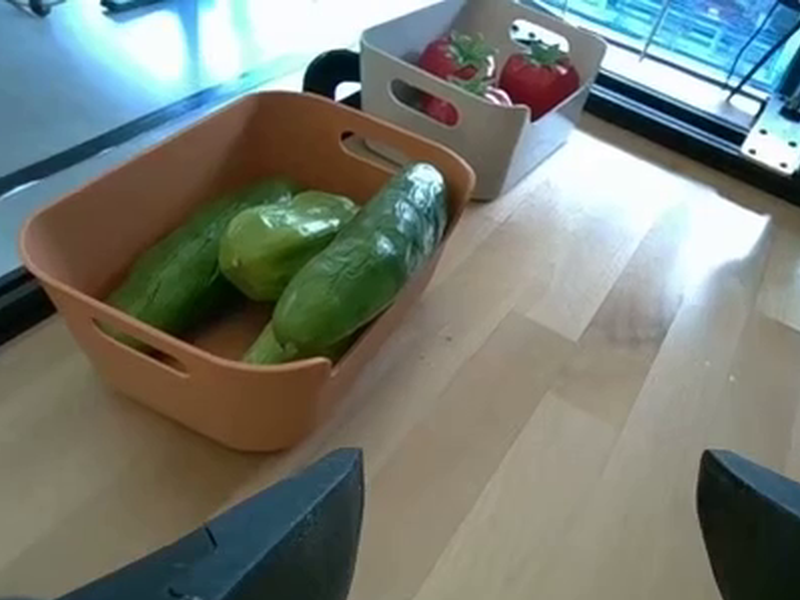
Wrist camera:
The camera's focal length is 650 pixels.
**Question:** Would nudging the cucumber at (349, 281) a little to the right in the camera's view make the gap between the cucumber and the gripper smaller or larger?
(1) larger (2) smaller
**Answer:** (2) smaller

**Question:** Swiping the cucumber away from the gripper: right or left, from the camera's view?
(1) right (2) left
**Answer:** (2) left

**Question:** Does the orange basket at (255, 408) come after or before the image centre in a left-to-right scan?
(1) after (2) before
**Answer:** (2) before

